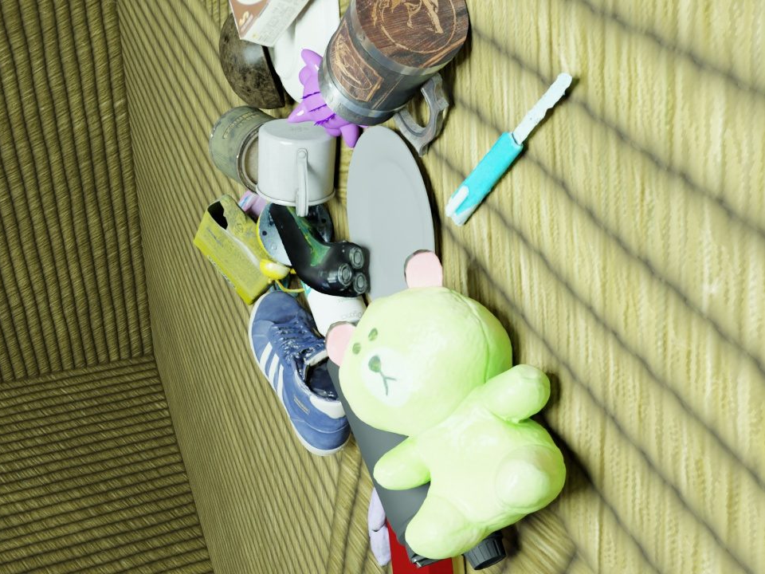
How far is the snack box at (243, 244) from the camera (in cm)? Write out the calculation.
Edges: (206, 209), (271, 284)
Real size across the view ≈ 12.7 cm
Size in pixels = √((271 - 206)² + (284 - 209)²) = 99 px
Focal length ≈ 730 px
Depth = focal length · real size / size in pixels = 730 · 12.7 / 99 = 93.6 cm
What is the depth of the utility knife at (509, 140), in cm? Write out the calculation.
Edges: (567, 73), (451, 218)
Real size across the view ≈ 11.9 cm
Size in pixels = √((567 - 451)² + (218 - 73)²) = 186 px
Depth = focal length · real size / size in pixels = 730 · 11.9 / 186 = 46.7 cm
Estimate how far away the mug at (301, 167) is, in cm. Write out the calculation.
Edges: (301, 122), (301, 216)
Real size across the view ≈ 9.6 cm
Size in pixels = 216 - 122 = 94 px
Depth = focal length · real size / size in pixels = 730 · 9.6 / 94 = 74.6 cm
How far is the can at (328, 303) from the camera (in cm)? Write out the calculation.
Edges: (333, 243), (333, 325)
Real size across the view ≈ 8.7 cm
Size in pixels = 325 - 243 = 82 px
Depth = focal length · real size / size in pixels = 730 · 8.7 / 82 = 77.5 cm
